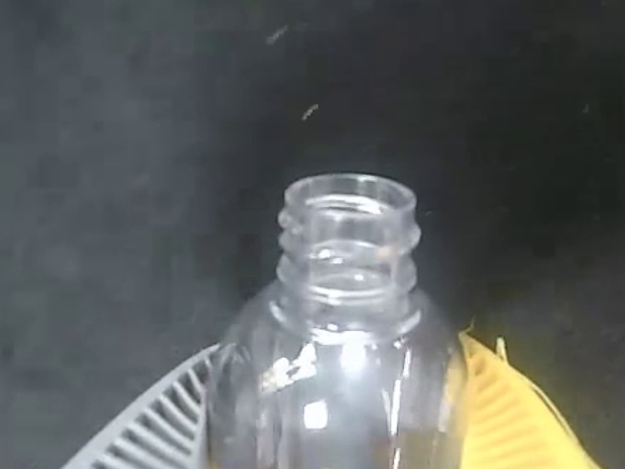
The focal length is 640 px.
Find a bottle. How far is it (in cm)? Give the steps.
Location: (338, 427)
Opposite edges: (211, 395), (459, 395)
Size in pixels = 459 − 211 = 248 px
Actual size ≈ 4.1 cm
Distance = focal length × actual size / size in pixels = 640 × 4.1 / 248 = 10.6 cm
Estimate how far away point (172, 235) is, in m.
0.120
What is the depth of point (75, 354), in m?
0.131
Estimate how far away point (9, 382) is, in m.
0.133
